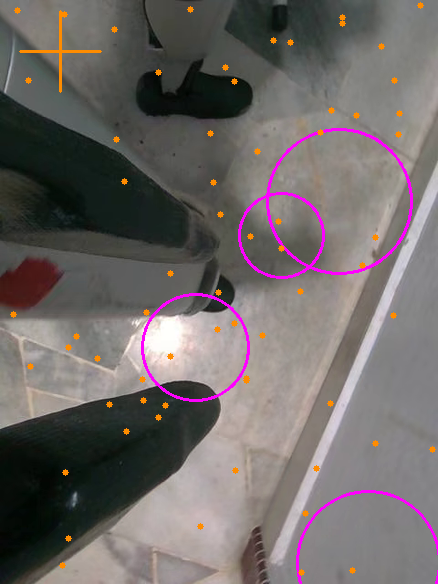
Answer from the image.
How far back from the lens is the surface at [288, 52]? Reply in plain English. 65 cm or so.
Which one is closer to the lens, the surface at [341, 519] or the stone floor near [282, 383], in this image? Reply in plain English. Pretty sure it's the surface at [341, 519].
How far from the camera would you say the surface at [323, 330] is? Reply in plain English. Depth: 64 cm.
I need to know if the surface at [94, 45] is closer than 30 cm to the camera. No.
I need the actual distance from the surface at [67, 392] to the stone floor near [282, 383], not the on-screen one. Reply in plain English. Close to 37 cm.
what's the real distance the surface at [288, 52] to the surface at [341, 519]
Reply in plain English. About 73 cm, straight-line.
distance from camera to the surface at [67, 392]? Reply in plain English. Maybe 63 cm.
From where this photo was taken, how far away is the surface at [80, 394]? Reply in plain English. That's 63 cm.
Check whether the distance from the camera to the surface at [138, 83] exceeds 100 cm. No.
